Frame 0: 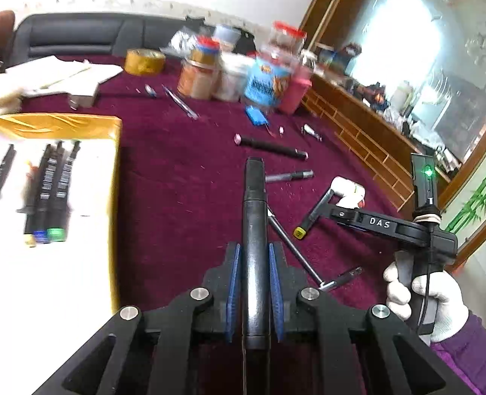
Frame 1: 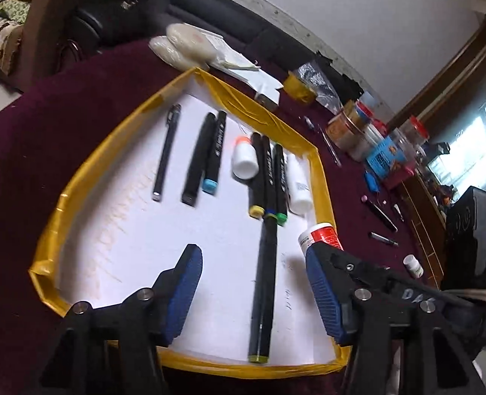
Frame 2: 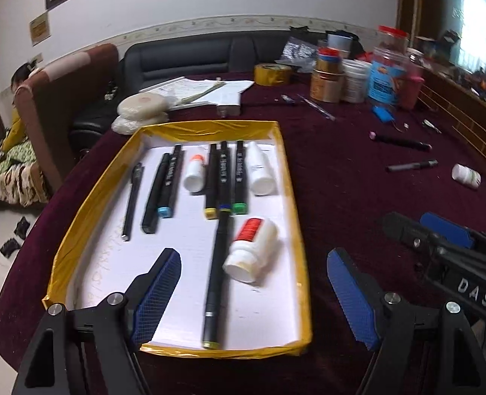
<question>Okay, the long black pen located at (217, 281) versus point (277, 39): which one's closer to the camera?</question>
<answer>the long black pen located at (217, 281)</answer>
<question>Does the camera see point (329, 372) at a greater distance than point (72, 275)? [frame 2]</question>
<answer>no</answer>
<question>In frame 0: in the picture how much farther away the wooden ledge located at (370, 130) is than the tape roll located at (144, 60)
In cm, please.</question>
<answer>50.2 cm</answer>
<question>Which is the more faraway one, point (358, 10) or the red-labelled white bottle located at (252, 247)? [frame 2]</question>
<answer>point (358, 10)</answer>
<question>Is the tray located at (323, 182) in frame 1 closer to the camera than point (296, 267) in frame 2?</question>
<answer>no</answer>
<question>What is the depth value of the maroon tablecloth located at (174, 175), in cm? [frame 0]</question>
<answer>27.8 cm</answer>
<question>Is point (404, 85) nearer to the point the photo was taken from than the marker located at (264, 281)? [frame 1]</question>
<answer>no</answer>
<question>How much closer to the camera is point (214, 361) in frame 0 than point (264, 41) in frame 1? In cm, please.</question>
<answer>110.0 cm</answer>
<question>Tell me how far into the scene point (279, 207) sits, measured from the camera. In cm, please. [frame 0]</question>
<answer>30.8 cm</answer>
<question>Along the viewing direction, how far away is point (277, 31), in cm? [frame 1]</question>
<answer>125.8 cm</answer>
